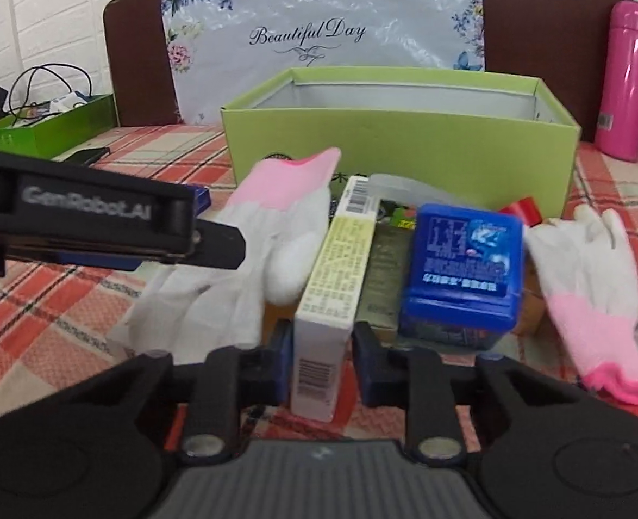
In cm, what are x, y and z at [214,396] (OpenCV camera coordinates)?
(-2.0, 2.7, 7.4)

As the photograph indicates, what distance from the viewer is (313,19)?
480mm

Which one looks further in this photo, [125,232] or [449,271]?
[449,271]

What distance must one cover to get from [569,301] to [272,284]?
0.476ft

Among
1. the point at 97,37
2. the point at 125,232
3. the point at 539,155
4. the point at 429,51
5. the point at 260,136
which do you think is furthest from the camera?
the point at 97,37

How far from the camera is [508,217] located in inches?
7.05

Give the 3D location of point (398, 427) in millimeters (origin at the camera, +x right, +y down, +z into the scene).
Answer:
(35, 75, 167)

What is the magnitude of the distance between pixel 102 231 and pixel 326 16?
0.498 metres

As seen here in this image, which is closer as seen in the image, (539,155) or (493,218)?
(493,218)

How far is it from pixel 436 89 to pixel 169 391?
0.397 m

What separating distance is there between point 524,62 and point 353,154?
31.5cm

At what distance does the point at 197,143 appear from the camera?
0.513 m

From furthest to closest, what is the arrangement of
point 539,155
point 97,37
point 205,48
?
point 97,37 > point 205,48 > point 539,155

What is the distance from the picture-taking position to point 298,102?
441 mm

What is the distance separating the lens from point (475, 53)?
1.435ft

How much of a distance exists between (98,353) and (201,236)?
13.1 cm

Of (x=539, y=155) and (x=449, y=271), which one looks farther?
(x=539, y=155)

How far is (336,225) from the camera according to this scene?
0.518ft

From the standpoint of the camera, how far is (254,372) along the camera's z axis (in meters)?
0.091

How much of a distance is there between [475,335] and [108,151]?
0.564 metres

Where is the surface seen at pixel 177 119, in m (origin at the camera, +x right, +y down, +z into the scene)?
(-0.245, -0.239, 0.642)

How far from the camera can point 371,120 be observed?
0.898 feet

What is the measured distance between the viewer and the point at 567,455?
5.0cm
